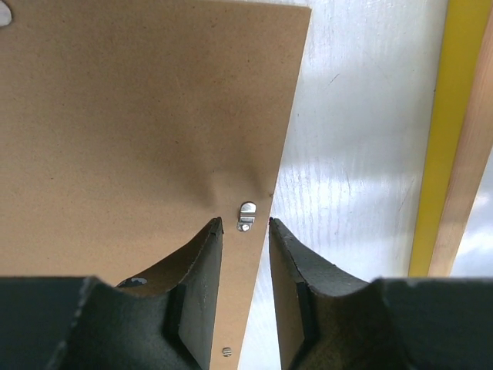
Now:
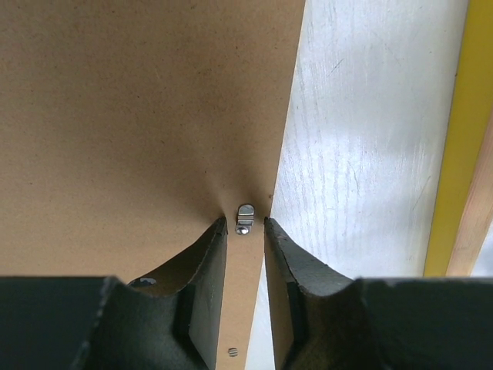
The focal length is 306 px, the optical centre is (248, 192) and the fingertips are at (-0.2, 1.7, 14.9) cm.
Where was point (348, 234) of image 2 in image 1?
[340, 233]
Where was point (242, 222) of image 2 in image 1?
[244, 219]
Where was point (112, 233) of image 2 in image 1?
[121, 228]
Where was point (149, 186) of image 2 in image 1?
[160, 184]
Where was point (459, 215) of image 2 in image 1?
[439, 214]
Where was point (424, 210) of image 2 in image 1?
[409, 211]
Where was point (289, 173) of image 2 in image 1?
[288, 173]
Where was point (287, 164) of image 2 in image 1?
[287, 166]
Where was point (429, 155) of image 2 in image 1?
[413, 160]
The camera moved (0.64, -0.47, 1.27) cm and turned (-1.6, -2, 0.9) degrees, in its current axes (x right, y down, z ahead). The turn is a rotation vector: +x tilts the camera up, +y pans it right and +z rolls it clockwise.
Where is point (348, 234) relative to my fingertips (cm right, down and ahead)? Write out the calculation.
Same point in image 1: (340, 233)
Lens distortion: small
Without the rotation = (340, 233) rotated by (1.6, 2, -0.9) degrees = (352, 223)
Parallax in y = 223 − 234 = -11 px
Pixels from centre = 223 − 192 = 31 px
Depth = (focal length × move down − pixels from centre × move ahead) / parallax = (306 × (-0.47) − 31 × 1.27) / (-11) = (-143.82 − 39.37) / (-11) = -183.19 / (-11) = 16.7 cm
Right of the camera = (x − centre x) × depth / focal length = (348 − 248) × 16.7 / 306 = 5.5 cm
Down from the camera = (y − centre y) × depth / focal length = (234 − 192) × 16.7 / 306 = 2.3 cm
Offset = (right, down, depth) − fingertips = (5.5, 2.3, 16.7) − (-0.2, 1.7, 14.9) = (5.7, 0.6, 1.8) cm
Between the fingers? no
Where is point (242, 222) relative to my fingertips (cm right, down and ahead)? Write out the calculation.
Same point in image 1: (244, 219)
Lens distortion: small
Without the rotation = (244, 219) rotated by (1.6, 2, -0.9) degrees = (255, 210)
Parallax in x = 255 − 242 = 13 px
Pixels from centre = 255 − 248 = 7 px
Depth = (focal length × move right − pixels from centre × move ahead) / parallax = (306 × 0.64 − 7 × 1.27) / 13 = (195.84 − 8.89) / 13 = 186.95 / 13 = 14.4 cm
Right of the camera = (x − centre x) × depth / focal length = (242 − 248) × 14.4 / 306 = -0.3 cm
Down from the camera = (y − centre y) × depth / focal length = (222 − 192) × 14.4 / 306 = 1.4 cm
Offset = (right, down, depth) − fingertips = (-0.3, 1.4, 14.4) − (-0.2, 1.7, 14.9) = (-0.1, -0.3, -0.5) cm
Between the fingers? yes
